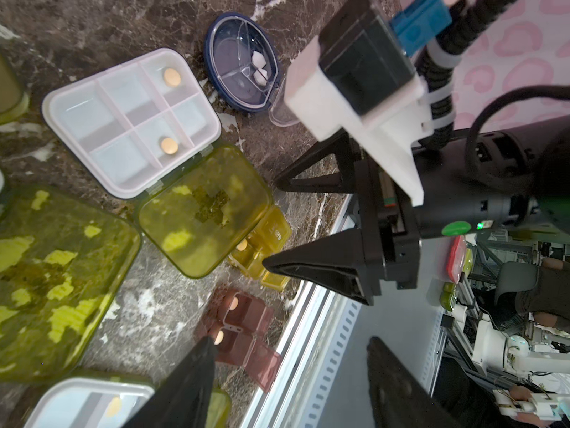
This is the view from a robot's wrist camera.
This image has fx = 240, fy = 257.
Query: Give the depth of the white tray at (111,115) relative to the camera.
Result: 14.9 cm
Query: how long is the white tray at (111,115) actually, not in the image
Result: 9.3 cm
